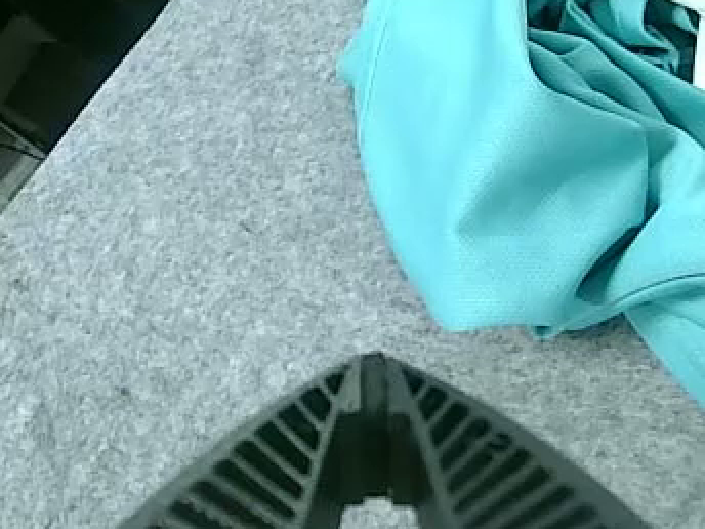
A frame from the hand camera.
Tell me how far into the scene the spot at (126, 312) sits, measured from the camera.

39.0 centimeters

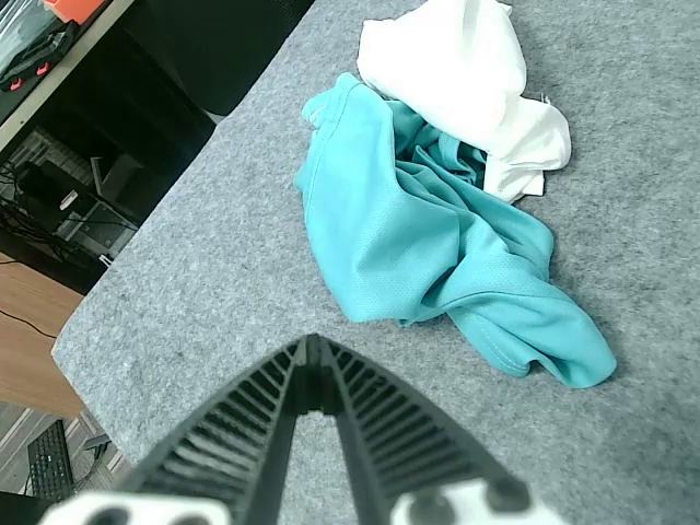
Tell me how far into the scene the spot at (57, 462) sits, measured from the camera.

143.2 centimeters

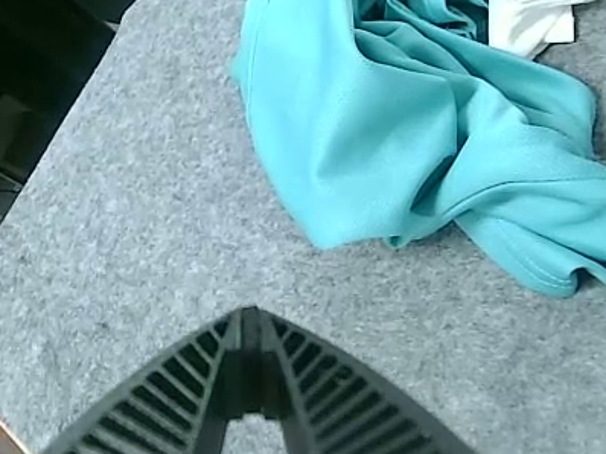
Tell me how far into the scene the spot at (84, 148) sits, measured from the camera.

44.9 centimeters

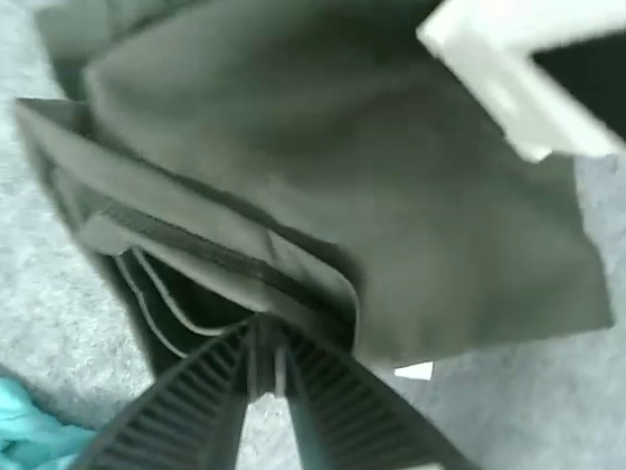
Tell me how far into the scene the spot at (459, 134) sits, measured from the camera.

17.8 centimeters

